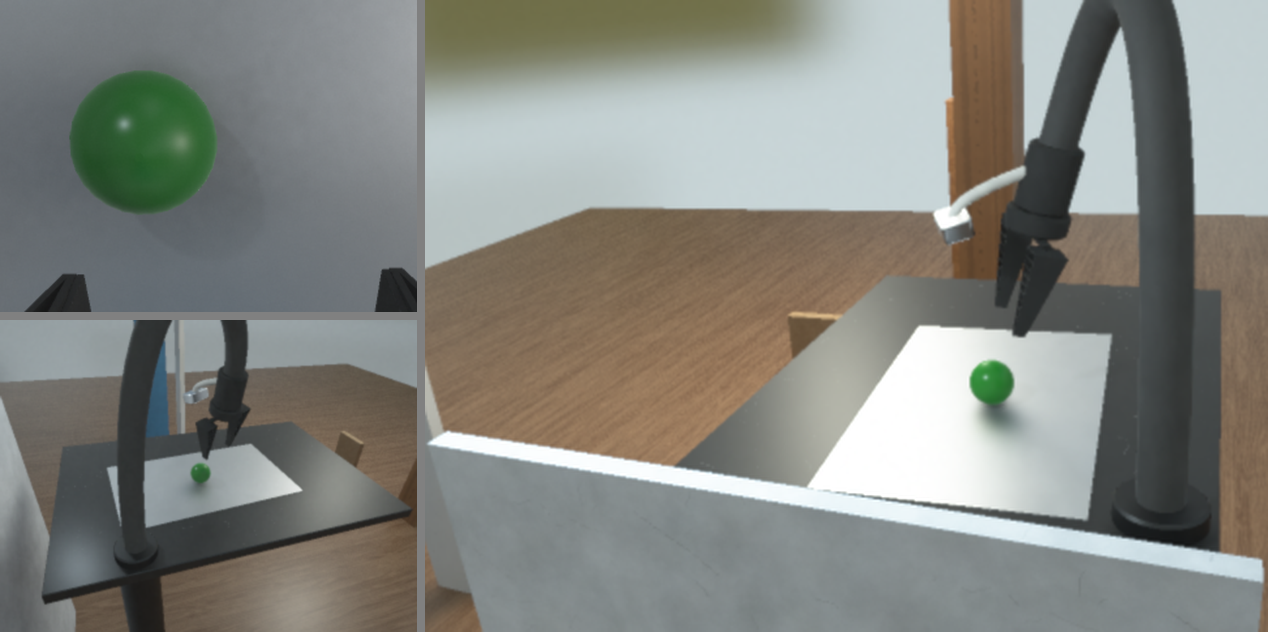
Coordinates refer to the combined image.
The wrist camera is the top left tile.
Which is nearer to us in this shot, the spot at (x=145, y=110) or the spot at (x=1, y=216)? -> the spot at (x=145, y=110)
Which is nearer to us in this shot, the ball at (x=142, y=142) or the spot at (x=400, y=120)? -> the ball at (x=142, y=142)
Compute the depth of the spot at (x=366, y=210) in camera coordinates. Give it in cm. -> 23.5 cm
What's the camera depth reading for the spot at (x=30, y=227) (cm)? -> 22.8 cm
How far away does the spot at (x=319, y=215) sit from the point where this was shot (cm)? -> 23.4 cm
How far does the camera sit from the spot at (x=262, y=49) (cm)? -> 21.7 cm
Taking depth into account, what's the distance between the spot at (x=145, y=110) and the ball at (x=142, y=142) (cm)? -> 1.1 cm
